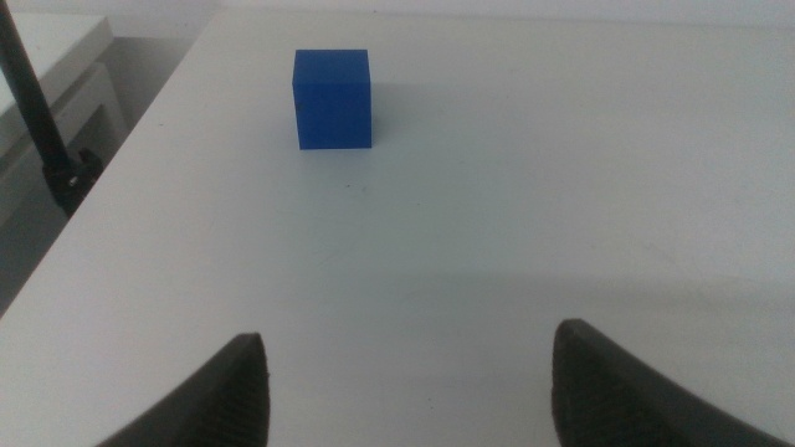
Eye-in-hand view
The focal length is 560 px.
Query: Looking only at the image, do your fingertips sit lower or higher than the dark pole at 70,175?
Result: lower
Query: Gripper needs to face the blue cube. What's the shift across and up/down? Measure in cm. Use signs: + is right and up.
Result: [-4.8, 2.7]
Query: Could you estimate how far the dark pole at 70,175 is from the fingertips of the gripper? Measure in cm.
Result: 44.0
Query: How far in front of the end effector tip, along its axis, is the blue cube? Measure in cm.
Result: 28.7
